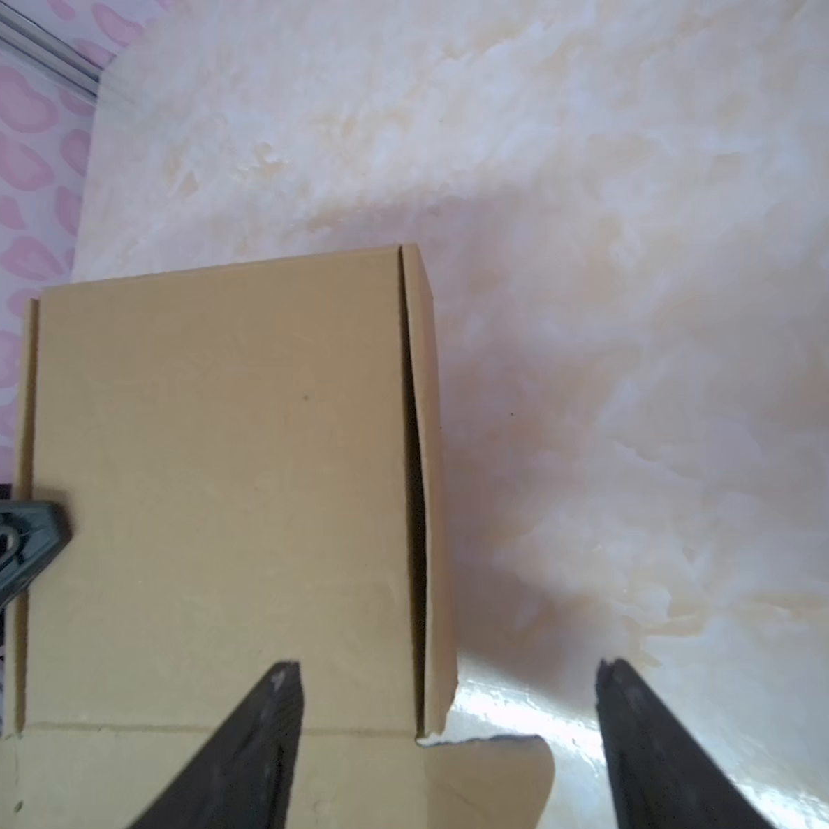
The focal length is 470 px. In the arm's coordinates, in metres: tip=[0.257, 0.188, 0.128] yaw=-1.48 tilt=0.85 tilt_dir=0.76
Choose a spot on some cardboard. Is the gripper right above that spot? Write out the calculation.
Cardboard: pixel (228, 426)
Spot straight below the gripper: (610, 593)
Gap right in the image ≈ -0.100 m
Gap up in the image ≈ 0.059 m
Image right, in the arm's axes = (cos(yaw), sin(yaw)) = (cos(-1.48), sin(-1.48)) = (0.091, -0.996)
Image up, in the arm's axes = (-sin(yaw), cos(yaw)) = (0.996, 0.091)
Move = gap right * image right + gap up * image up = -0.100 * (0.091, -0.996) + 0.059 * (0.996, 0.091) = (0.050, 0.105) m
New position = tip + move = (0.257, 0.188) + (0.050, 0.105) = (0.307, 0.293) m
Length of the move = sqrt(0.050^2 + 0.105^2) = 0.116 m
Lined up (within 0.02 m)? 0.116 >= 0.02, so no
